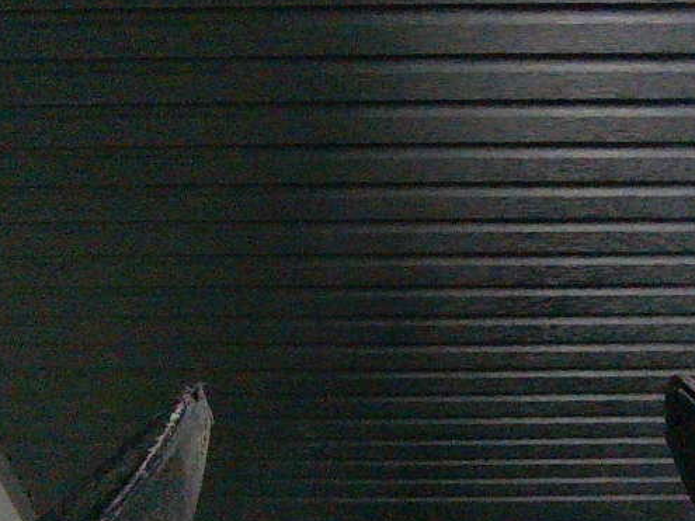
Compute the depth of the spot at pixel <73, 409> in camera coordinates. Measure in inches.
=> It's roughly 15.8in from the lens.
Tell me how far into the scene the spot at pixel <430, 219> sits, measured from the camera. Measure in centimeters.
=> 31.7cm, roughly.
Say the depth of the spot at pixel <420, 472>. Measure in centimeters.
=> That's 41.9cm.
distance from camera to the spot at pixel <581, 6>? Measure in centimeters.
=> Around 25.9cm.
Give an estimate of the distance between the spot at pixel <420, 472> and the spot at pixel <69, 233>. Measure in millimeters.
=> approx 289mm
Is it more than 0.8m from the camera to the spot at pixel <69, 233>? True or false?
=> False.
